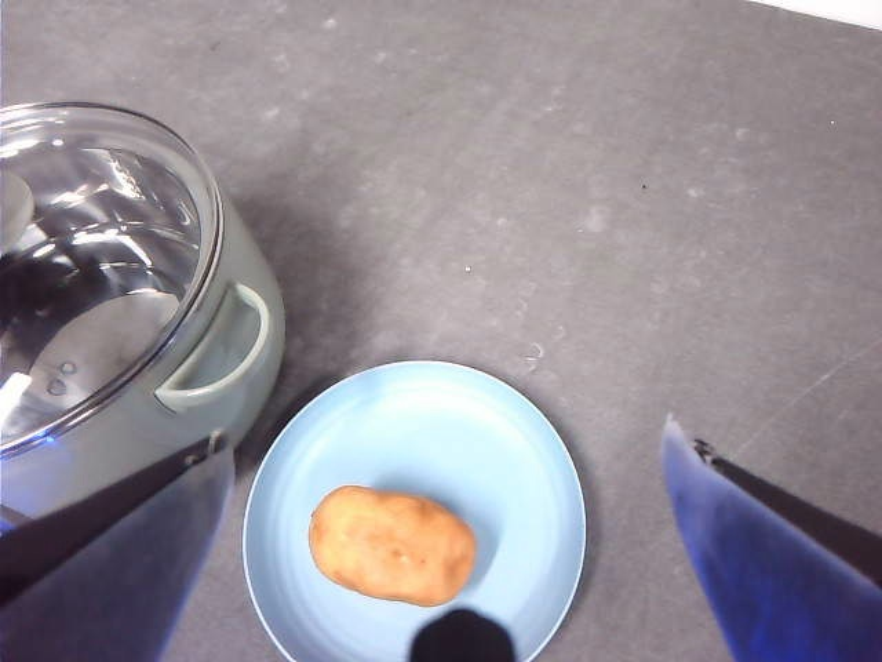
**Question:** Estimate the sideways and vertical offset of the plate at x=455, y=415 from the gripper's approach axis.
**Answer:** right: 0.3 cm and down: 13.1 cm

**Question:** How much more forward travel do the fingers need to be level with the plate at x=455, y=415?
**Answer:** 24.9 cm

